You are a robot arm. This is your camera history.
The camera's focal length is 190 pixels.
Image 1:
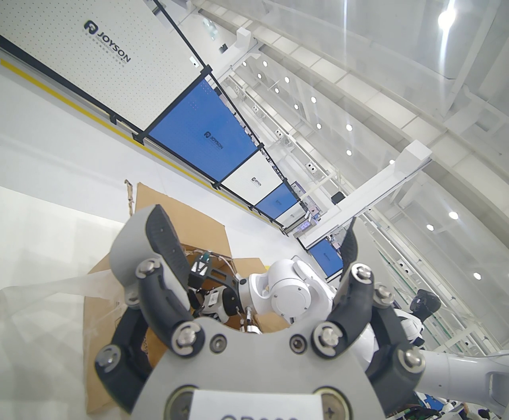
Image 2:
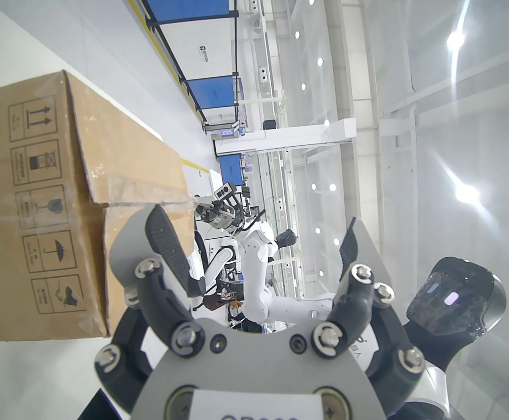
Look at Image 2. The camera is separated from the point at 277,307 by 2 feet.
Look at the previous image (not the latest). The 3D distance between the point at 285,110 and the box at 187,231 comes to 27 feet.
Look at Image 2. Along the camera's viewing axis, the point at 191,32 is 8 feet out.
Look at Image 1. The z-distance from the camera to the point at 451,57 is 12 feet.
